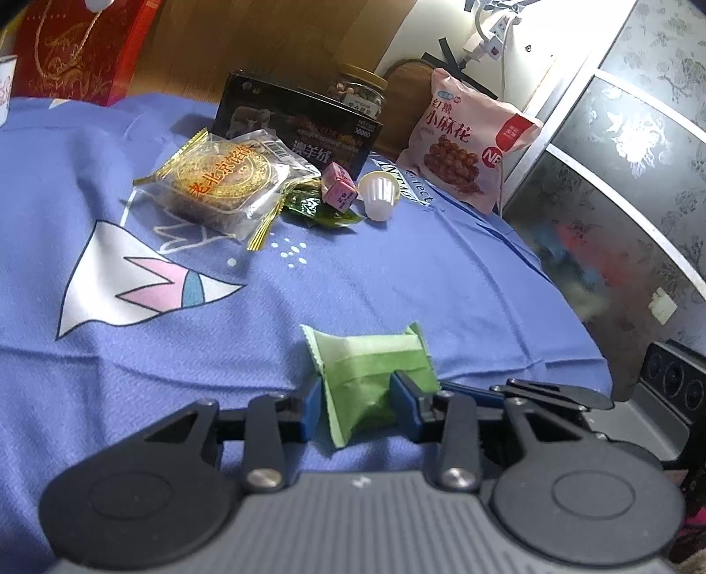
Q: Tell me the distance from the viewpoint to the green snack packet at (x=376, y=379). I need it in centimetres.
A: Approximately 15.4 cm
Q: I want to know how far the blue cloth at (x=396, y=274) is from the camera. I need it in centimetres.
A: Approximately 27.9 cm
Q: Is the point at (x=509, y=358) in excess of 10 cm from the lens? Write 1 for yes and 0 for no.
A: 1
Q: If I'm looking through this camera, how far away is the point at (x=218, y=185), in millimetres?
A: Approximately 196 mm
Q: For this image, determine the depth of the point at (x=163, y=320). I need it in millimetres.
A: Approximately 142 mm
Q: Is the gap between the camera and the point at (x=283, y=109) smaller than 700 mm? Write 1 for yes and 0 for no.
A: 1
